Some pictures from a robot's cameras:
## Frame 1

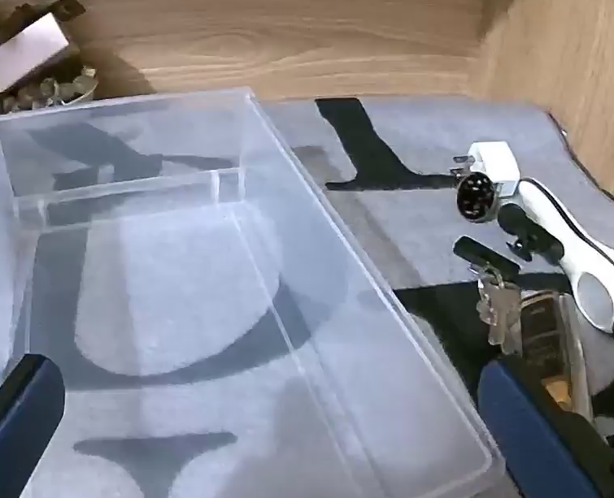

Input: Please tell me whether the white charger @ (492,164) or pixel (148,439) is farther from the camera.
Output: white charger @ (492,164)
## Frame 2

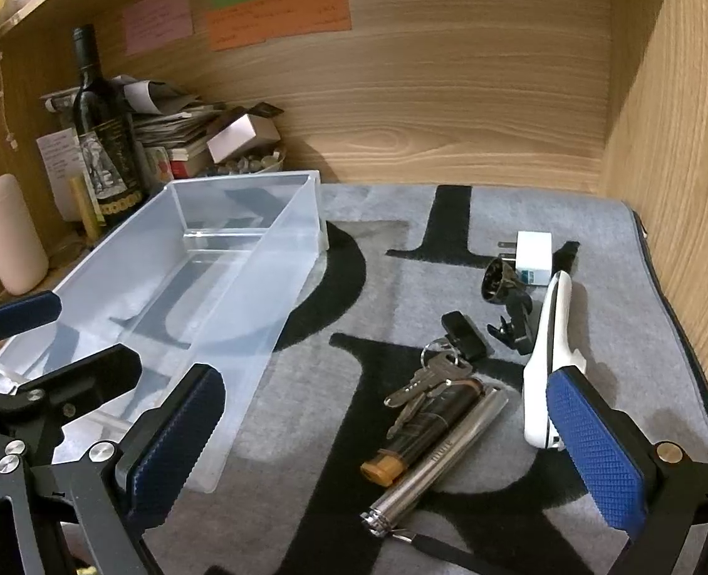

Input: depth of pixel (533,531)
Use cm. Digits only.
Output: 14.5
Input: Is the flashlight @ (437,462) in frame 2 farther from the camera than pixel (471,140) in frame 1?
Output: No
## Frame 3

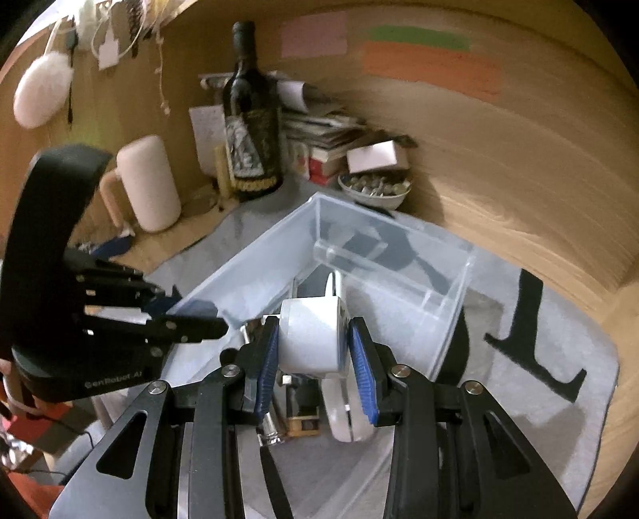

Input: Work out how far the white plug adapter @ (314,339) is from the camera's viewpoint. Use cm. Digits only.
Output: 10.5
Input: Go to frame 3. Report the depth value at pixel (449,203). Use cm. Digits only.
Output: 33.5
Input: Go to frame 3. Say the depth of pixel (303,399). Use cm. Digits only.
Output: 15.5
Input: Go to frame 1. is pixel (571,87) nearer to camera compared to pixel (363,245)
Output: No
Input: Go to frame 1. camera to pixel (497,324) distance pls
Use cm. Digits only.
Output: 25.3
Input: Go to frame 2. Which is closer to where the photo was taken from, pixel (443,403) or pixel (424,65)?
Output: pixel (443,403)
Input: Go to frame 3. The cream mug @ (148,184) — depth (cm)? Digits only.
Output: 29.4
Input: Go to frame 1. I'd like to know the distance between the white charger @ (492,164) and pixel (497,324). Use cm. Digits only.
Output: 14.5
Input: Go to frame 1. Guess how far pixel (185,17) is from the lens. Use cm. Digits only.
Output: 42.1
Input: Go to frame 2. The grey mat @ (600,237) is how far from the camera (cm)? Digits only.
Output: 30.5
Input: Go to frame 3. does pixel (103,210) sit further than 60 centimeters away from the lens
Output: No
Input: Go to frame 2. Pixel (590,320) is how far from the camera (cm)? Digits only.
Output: 24.7
